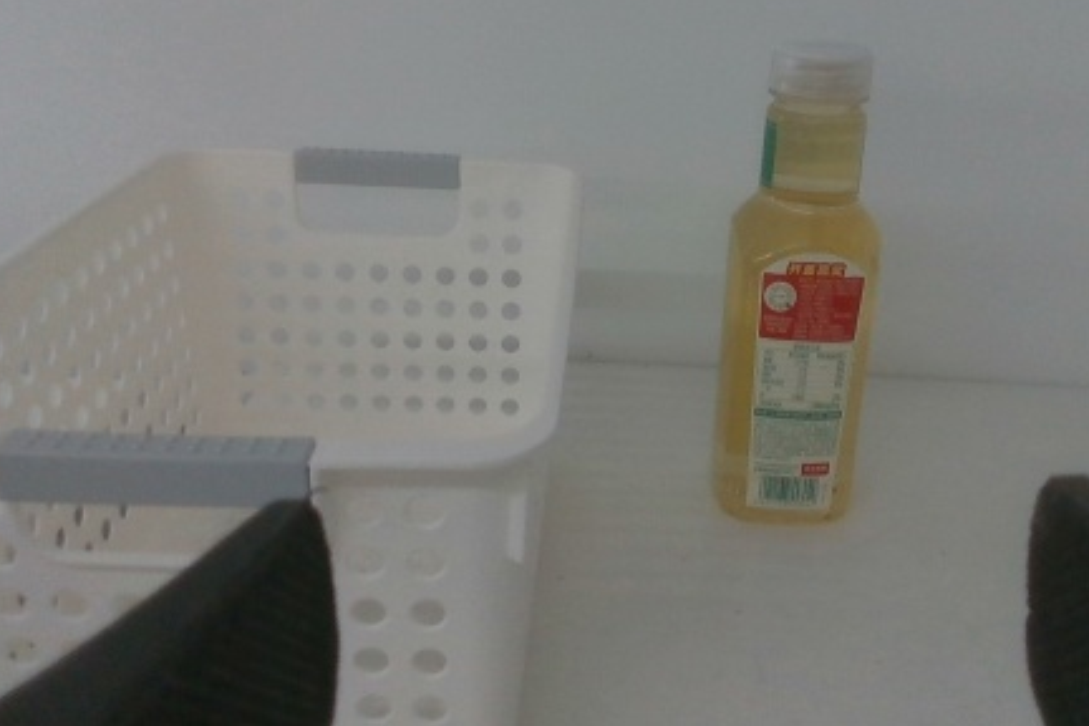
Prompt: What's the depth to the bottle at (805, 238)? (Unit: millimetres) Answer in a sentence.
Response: Seen from the camera, the bottle at (805, 238) lies at a depth of 433 millimetres.

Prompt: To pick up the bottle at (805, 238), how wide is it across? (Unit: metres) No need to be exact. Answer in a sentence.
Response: The true width of the bottle at (805, 238) is 0.06 metres.

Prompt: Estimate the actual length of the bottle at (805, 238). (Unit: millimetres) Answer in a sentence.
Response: The true length of the bottle at (805, 238), not its pixel size, is 203 millimetres.

